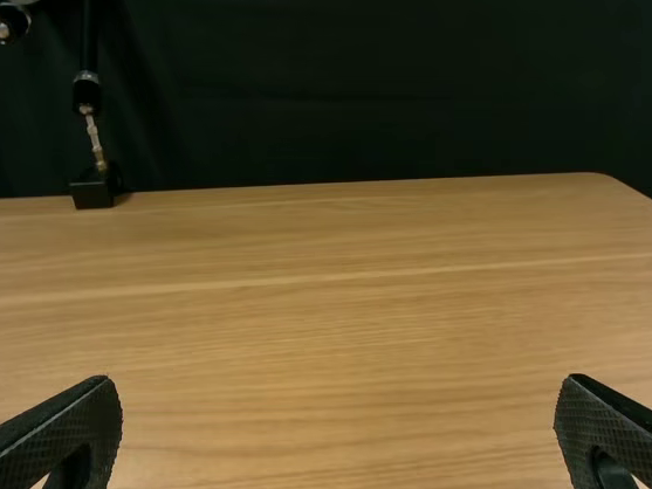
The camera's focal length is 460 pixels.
Query: The point at column 537, row 413 — depth (cm)?
Result: around 29.0 cm
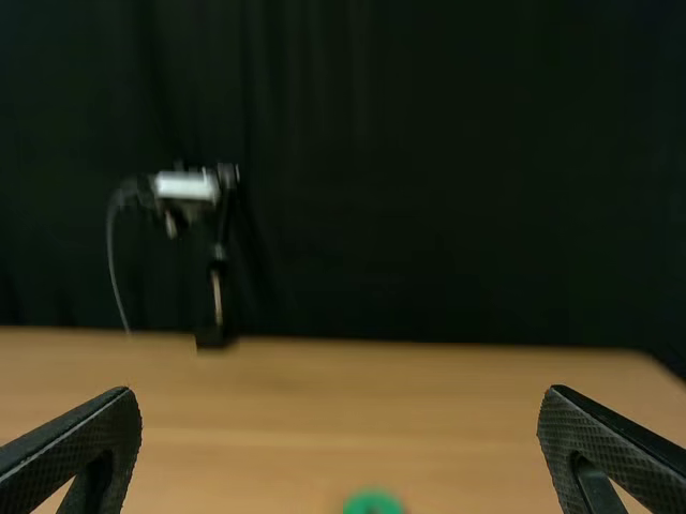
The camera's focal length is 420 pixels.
Query: The point at column 441, row 197 — depth (cm)?
Result: around 72.8 cm
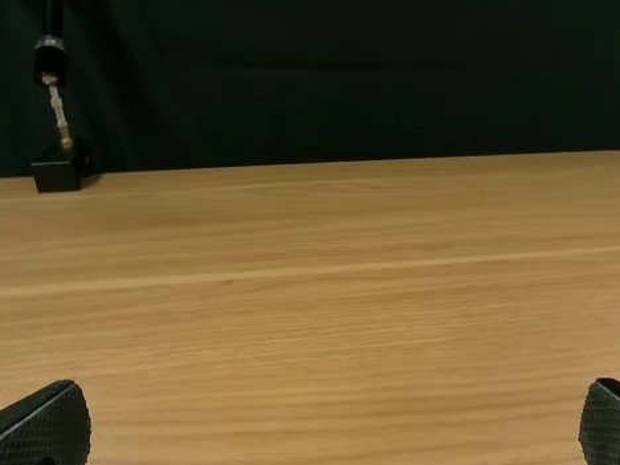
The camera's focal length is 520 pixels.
Query: The point at column 69, row 363 — depth (cm)?
Result: around 34.2 cm
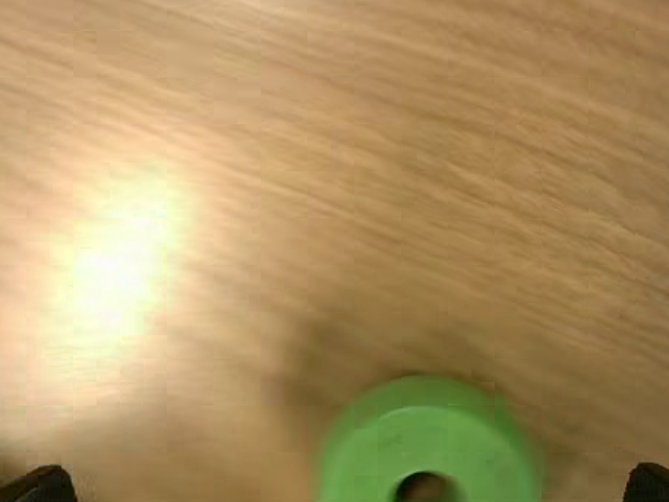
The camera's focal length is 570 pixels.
Query: The point at column 460, row 9 — depth (cm)?
Result: around 13.0 cm
